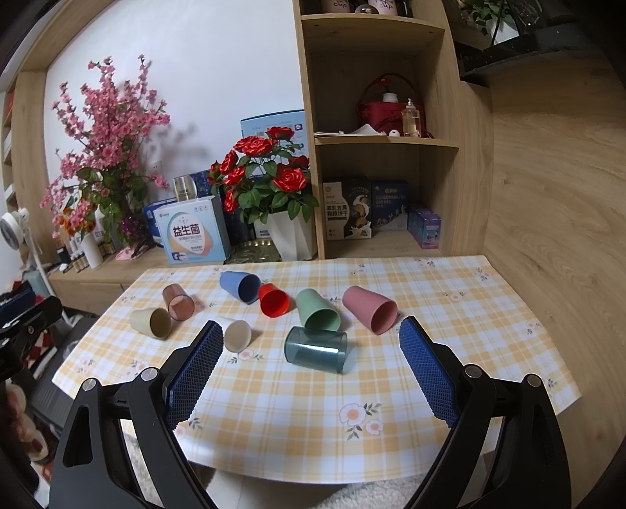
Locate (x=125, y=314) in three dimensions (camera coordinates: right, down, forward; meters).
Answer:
(-0.534, 0.158, 0.542)

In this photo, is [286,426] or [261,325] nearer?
[286,426]

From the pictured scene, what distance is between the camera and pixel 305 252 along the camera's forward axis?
0.750 m

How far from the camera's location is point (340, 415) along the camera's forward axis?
298mm

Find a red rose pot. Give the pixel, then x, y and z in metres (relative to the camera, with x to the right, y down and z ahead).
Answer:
(292,235), at (-0.050, -0.074, 0.706)

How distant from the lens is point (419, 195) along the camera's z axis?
0.910 meters

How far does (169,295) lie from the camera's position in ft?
1.676

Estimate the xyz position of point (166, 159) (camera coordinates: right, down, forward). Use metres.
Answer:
(-0.697, -0.494, 0.960)

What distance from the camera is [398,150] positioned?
2.789 feet

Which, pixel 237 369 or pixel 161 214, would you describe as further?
pixel 161 214

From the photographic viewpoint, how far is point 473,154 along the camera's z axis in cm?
52.0

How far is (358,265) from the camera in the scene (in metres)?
0.686

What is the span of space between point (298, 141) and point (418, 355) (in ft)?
2.867

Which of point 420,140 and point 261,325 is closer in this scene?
point 261,325

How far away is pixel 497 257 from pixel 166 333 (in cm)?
91.1

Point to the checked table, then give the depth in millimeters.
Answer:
(297,415), 304 millimeters

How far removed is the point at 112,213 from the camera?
0.920 metres

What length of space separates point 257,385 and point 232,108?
3.291 ft

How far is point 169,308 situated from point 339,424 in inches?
17.11
